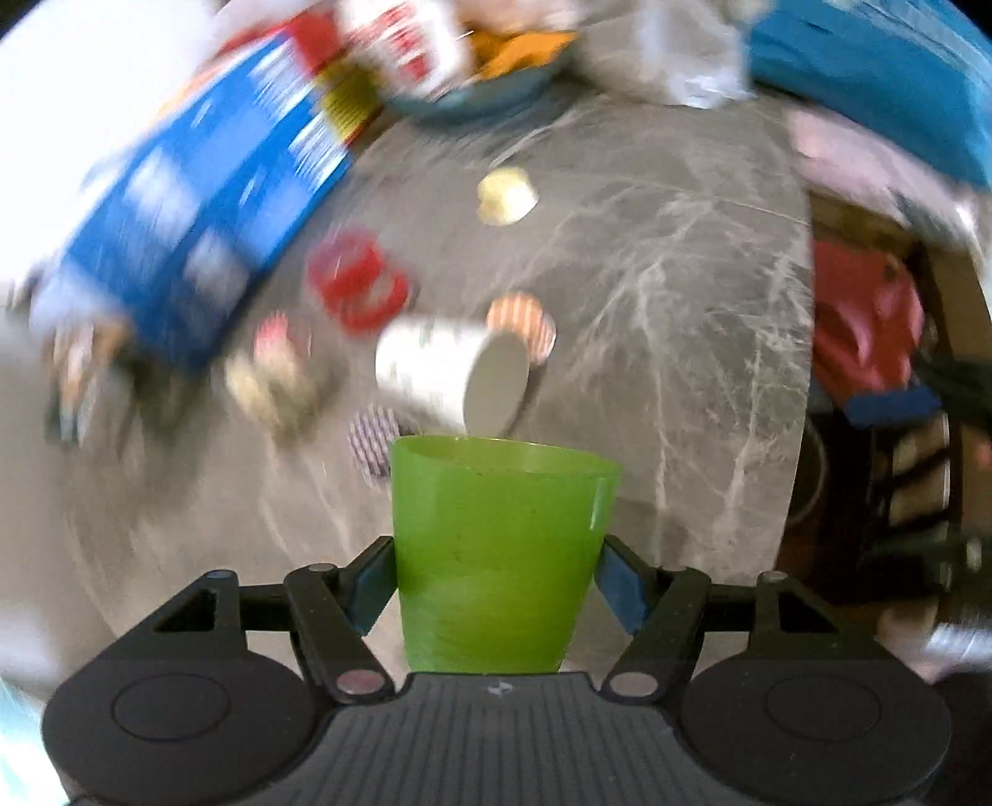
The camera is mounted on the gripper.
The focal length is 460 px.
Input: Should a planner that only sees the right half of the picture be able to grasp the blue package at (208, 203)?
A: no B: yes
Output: A: no
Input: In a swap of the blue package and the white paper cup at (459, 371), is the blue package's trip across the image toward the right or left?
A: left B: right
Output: B: right
